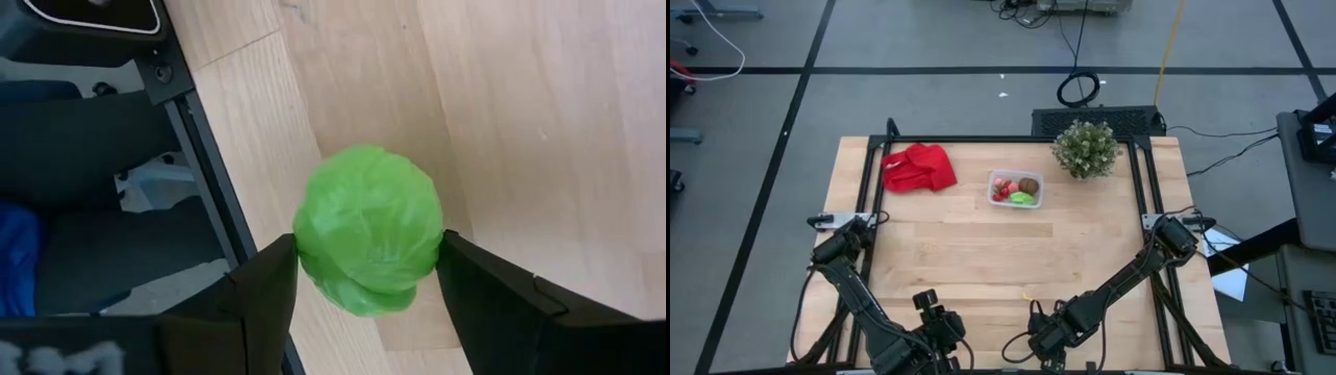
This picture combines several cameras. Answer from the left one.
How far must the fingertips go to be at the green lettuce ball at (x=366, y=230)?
18 mm

